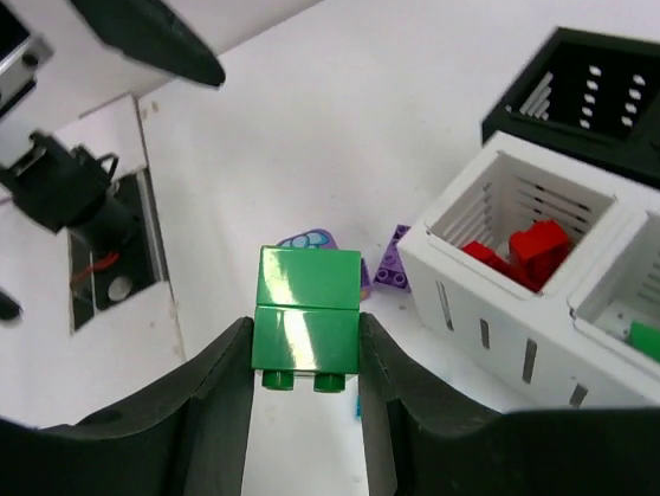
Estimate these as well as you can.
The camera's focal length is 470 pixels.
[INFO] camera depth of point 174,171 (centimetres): 60.9
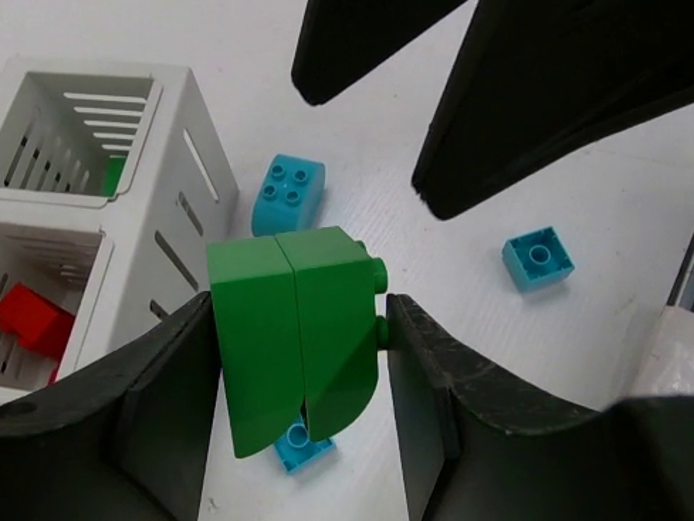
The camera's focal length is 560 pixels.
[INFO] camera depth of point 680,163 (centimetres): 40.1
